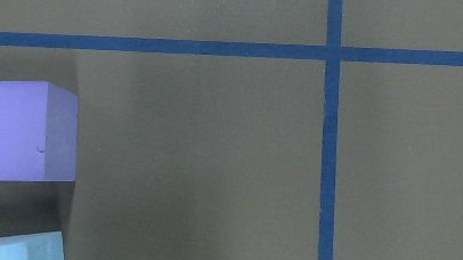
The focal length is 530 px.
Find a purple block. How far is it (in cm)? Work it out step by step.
Pixel: (13, 129)
Endpoints: (10, 81), (10, 180)
Apparent span = 180 − 81 = 99 px
Physical span ≈ 6.0 cm
Depth = focal length × physical span ÷ apparent span = 530 × 6.0 ÷ 99 = 32.1 cm
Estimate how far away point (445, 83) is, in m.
0.364
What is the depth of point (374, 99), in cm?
36.6
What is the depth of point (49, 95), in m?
0.321
